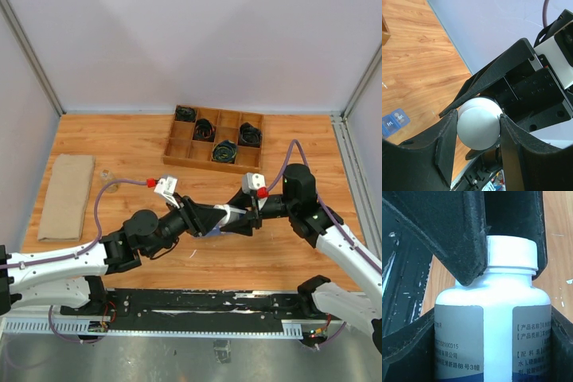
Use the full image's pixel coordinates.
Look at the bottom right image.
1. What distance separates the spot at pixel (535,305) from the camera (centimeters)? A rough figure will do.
9 cm
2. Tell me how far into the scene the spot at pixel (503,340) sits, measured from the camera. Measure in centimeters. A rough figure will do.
9 cm
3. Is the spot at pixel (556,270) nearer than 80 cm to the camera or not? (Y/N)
Y
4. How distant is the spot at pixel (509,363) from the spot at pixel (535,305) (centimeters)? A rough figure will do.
2 cm
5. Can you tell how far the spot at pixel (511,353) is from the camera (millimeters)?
90 mm
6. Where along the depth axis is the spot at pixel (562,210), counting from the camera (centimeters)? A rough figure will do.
46 cm
